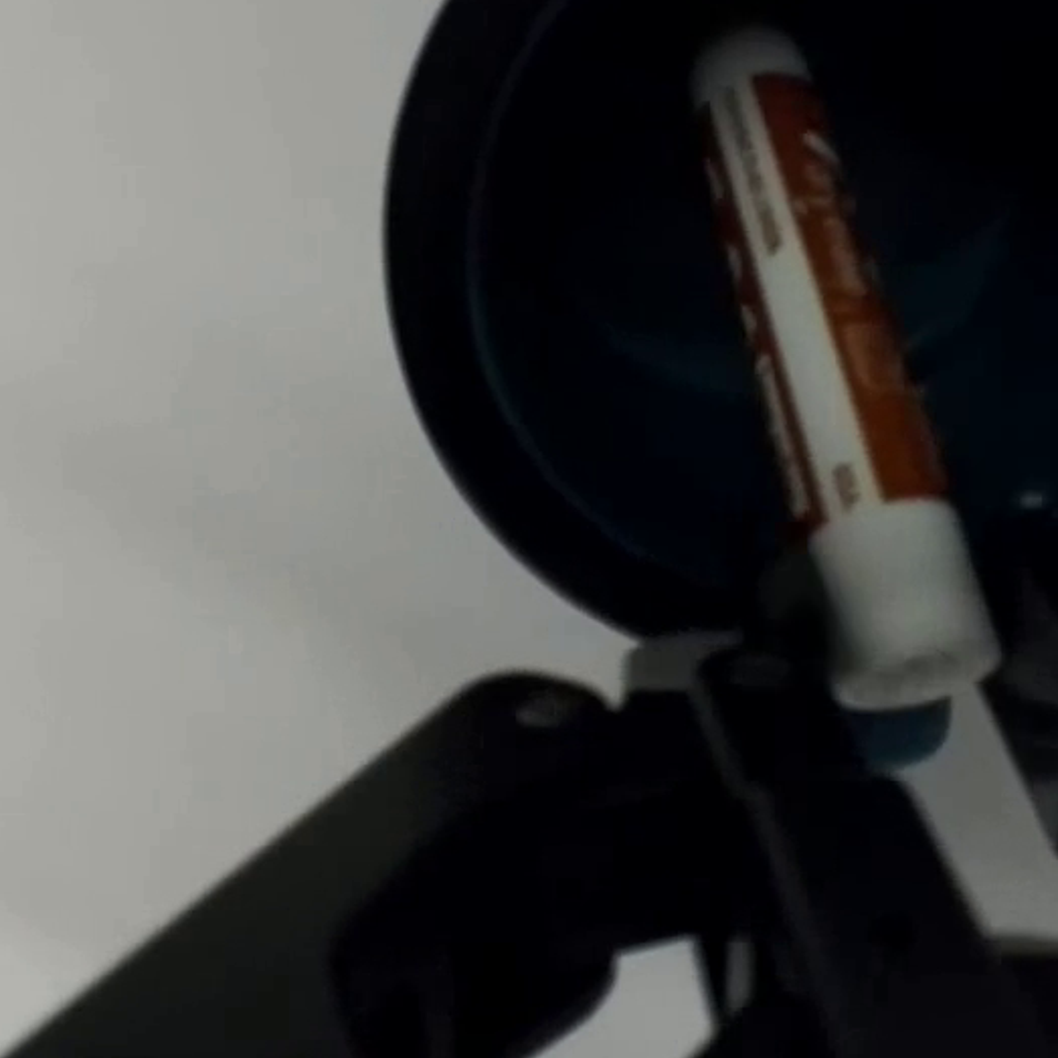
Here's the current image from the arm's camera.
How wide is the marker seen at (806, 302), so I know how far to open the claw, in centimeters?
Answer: 1.6 centimeters.
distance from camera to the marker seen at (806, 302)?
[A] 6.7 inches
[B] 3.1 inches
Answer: A
